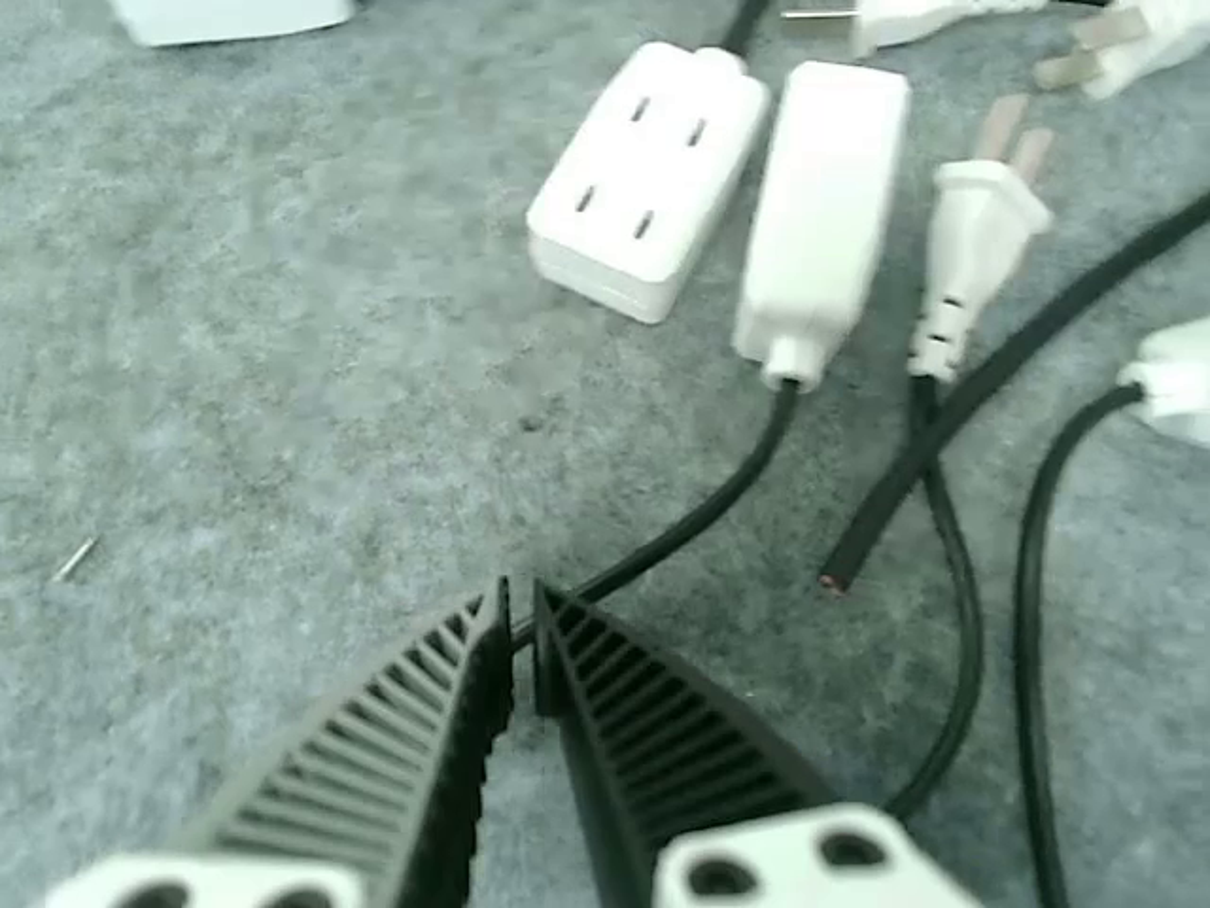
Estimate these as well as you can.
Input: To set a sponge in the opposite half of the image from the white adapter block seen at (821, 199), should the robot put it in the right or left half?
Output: left
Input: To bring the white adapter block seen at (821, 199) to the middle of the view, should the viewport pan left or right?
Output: right
